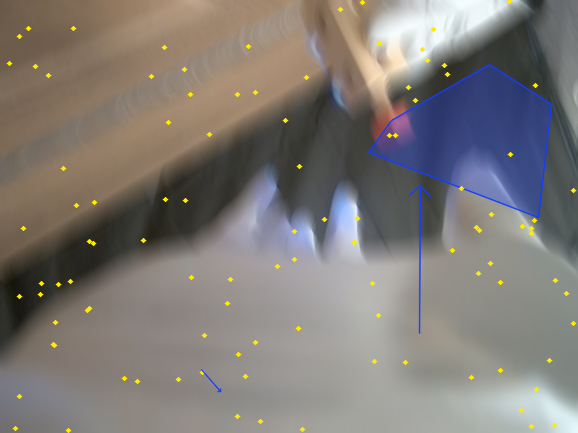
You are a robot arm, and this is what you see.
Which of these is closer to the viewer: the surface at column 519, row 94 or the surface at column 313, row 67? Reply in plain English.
Closer: the surface at column 313, row 67

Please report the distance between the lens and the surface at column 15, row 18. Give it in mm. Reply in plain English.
It's about 191 mm away.

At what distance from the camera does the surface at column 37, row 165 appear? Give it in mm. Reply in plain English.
Around 321 mm.

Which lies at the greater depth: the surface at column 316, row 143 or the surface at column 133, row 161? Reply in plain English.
I'd go with the surface at column 316, row 143.

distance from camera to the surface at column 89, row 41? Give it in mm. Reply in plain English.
231 mm, roughly.

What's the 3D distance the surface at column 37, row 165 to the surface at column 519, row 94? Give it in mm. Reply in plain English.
Best guess: 1141 mm.

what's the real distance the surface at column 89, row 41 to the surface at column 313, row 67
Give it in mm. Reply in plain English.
~390 mm

